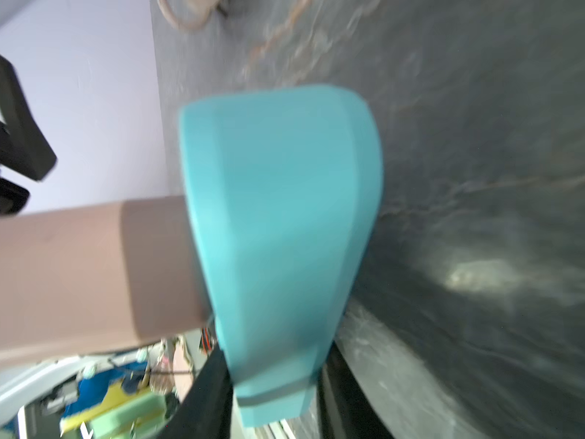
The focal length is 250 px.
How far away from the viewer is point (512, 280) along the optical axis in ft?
0.24

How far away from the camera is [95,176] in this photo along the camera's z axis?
49.7cm

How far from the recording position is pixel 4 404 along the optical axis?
29.4cm

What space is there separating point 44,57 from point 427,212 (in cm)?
64.2

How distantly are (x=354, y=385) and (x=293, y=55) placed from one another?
137mm

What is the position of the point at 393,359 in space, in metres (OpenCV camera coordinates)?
(0.041, 0.054, 0.107)

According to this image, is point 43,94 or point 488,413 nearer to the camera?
point 488,413

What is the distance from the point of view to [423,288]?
9.2 centimetres

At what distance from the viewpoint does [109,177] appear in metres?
0.51

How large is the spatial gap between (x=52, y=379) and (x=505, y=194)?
47.9cm

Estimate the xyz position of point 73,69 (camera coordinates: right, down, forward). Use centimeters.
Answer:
(-41.3, -26.3, 42.1)

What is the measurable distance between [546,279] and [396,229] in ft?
0.13

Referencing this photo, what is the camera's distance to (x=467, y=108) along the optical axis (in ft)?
0.24

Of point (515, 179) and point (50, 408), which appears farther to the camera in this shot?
point (50, 408)

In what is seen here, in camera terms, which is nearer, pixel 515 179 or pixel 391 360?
pixel 515 179

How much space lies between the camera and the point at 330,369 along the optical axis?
0.261 ft

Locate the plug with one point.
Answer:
(200,7)

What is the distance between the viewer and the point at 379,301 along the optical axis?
10.8 centimetres
